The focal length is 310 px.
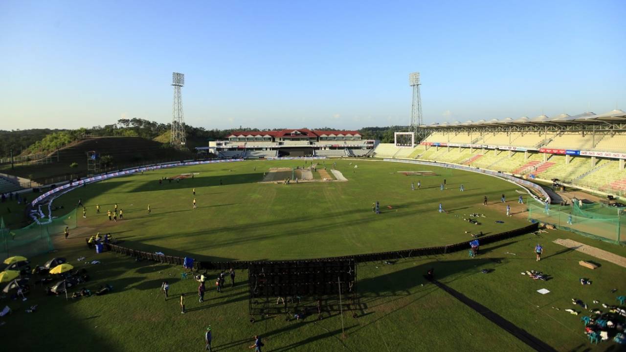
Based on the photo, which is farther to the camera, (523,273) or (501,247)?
(501,247)

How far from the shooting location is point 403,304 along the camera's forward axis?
15.3 meters

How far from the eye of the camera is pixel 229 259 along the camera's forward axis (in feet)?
68.4

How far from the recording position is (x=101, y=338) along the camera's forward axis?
1307cm

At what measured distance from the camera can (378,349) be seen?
1222cm

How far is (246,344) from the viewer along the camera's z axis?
12.7 metres

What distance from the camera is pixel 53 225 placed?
24891mm

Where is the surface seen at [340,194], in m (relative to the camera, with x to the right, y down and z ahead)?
(3.68, 2.55, 42.72)

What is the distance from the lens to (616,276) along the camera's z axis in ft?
57.9

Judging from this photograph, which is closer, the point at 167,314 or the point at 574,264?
the point at 167,314

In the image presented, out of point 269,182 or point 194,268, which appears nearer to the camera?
point 194,268

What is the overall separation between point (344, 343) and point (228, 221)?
20.0m

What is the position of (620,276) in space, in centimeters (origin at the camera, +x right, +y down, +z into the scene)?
(1726, 566, 1766)

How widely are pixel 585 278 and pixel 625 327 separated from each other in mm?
4938

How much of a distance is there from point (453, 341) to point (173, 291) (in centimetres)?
1366

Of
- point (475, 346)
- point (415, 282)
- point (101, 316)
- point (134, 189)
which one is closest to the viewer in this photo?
point (475, 346)

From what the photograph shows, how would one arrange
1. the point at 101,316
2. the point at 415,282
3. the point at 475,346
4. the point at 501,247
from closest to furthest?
1. the point at 475,346
2. the point at 101,316
3. the point at 415,282
4. the point at 501,247

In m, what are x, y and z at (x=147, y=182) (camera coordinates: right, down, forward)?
(-30.05, 1.11, 57.16)

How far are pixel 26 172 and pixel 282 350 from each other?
7359cm

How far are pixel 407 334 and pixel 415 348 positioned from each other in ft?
2.74

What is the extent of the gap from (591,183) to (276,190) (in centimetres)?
4375

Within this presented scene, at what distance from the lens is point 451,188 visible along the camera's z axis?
46.3 meters

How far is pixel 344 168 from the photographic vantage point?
75.1 metres
